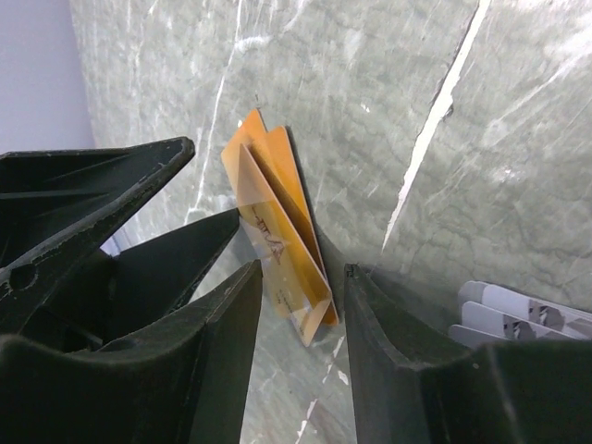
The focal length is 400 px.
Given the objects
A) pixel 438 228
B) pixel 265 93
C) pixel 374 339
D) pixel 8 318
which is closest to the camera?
pixel 374 339

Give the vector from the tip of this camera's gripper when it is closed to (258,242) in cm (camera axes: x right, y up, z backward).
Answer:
(-2.1, 0.7, -5.9)

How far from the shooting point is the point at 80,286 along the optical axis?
20.2cm

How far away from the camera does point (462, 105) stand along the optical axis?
97 mm

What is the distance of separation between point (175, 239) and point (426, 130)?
15.8cm

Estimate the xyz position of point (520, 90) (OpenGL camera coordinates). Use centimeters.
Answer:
(4.9, 2.9, -8.4)

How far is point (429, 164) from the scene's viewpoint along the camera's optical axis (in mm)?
109

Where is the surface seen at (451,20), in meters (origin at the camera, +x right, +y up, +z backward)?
(0.037, 0.048, -0.093)

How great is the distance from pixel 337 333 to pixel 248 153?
9.2cm

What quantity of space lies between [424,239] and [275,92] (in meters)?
0.088

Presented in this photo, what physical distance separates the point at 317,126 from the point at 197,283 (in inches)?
4.16

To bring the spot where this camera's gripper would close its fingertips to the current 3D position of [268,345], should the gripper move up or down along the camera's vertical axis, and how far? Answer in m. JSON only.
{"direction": "down", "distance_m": 0.056}

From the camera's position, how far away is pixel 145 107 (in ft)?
1.065

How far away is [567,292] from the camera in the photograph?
87 mm

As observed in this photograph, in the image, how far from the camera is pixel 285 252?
7.37 inches

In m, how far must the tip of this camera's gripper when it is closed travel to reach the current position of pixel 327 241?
0.019

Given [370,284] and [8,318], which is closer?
[370,284]

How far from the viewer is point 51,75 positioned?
1.763ft

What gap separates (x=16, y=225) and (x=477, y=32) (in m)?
0.181

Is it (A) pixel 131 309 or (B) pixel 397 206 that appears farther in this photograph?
(A) pixel 131 309

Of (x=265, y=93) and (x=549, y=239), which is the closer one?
(x=549, y=239)

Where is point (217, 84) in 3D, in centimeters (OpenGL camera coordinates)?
(-4.0, 7.0, -20.7)

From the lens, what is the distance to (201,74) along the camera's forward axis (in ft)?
0.720

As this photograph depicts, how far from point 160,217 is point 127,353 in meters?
0.332

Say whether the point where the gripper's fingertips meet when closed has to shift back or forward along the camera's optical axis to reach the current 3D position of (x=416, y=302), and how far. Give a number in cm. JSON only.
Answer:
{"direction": "back", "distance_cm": 2.2}

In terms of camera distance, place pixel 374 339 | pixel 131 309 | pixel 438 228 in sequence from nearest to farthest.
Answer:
pixel 374 339 → pixel 438 228 → pixel 131 309

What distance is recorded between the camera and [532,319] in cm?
9.2
